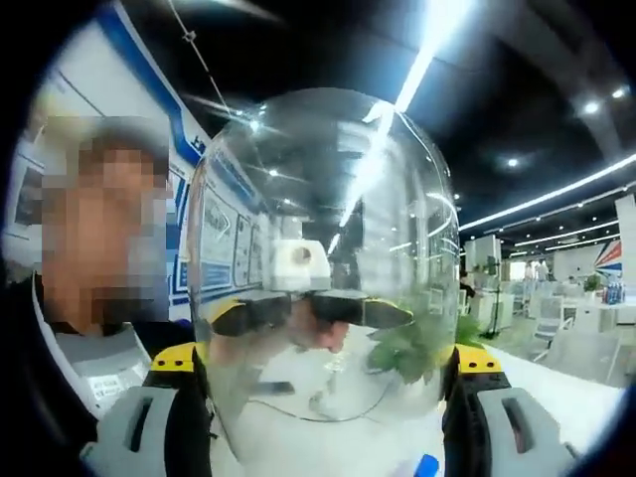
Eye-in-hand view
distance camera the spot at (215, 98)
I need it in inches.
65.0 inches
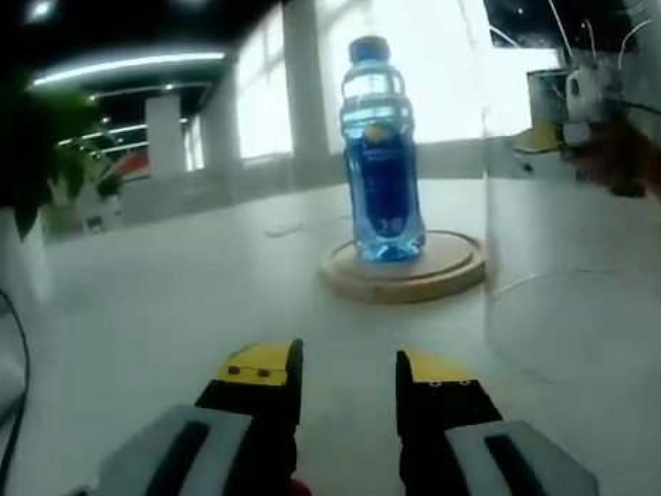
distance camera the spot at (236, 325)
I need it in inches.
9.3 inches
